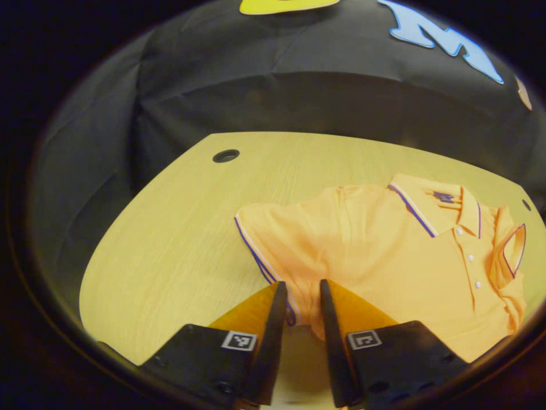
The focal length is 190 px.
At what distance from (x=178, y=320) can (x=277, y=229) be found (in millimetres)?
161

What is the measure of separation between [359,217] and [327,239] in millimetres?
57

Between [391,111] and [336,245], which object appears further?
[391,111]

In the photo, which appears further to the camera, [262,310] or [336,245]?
[336,245]

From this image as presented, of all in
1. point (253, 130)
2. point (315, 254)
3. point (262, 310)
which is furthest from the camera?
point (253, 130)

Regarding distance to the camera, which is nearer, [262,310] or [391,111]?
[262,310]

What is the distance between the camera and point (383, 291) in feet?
0.43

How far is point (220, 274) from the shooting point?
177mm

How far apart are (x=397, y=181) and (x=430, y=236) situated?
12.0cm

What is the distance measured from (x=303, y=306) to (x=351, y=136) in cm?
45.3

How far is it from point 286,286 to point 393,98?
0.50 m

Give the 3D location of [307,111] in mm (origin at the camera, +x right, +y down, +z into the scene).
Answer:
(80, -278, 411)

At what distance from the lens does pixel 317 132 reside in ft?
1.45

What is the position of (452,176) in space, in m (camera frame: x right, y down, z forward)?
(0.399, -0.080, 0.255)

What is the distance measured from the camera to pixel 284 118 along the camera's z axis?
0.44 meters

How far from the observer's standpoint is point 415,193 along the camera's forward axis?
0.22 m

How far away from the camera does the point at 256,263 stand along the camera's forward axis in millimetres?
182

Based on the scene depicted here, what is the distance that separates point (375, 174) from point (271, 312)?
295 mm

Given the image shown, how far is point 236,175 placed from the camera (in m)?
0.32

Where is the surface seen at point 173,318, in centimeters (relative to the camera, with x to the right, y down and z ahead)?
(-11.3, 13.1, 13.4)

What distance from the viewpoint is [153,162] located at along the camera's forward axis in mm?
706

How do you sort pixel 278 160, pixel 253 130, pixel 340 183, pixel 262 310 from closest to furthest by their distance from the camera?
pixel 262 310
pixel 340 183
pixel 278 160
pixel 253 130

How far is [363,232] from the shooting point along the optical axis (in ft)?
0.60
